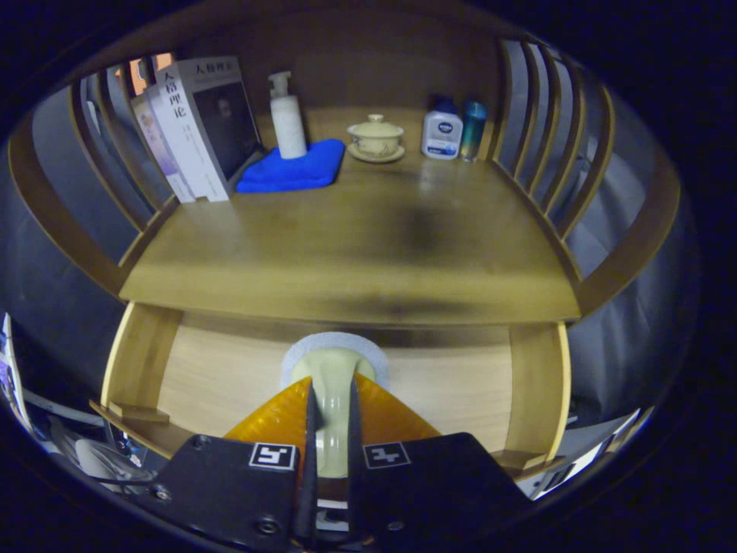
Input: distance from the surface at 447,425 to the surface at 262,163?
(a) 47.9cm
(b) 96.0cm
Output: a
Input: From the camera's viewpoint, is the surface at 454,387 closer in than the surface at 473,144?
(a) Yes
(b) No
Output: a
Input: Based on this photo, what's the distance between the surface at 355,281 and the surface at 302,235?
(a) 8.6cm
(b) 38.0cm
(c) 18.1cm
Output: a
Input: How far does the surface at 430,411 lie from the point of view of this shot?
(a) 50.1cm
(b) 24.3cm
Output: b
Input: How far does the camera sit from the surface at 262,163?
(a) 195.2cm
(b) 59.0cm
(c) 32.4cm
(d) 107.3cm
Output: c
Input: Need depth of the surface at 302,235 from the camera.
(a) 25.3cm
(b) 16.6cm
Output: a
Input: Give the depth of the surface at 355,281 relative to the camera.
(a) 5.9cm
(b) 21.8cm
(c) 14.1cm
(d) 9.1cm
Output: b
